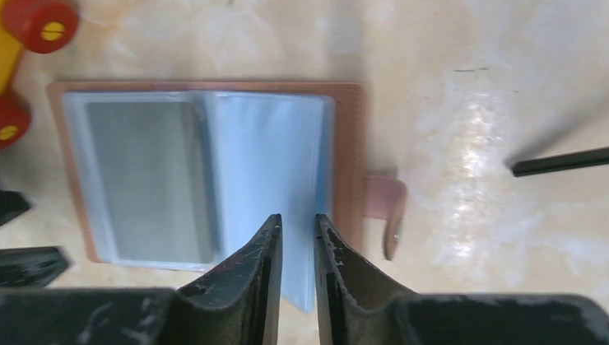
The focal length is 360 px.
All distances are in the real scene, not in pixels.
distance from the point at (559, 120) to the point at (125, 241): 22 centimetres
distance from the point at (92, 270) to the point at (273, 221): 16 centimetres
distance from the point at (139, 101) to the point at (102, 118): 2 centimetres
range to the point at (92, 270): 22 centimetres
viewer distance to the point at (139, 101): 17 centimetres
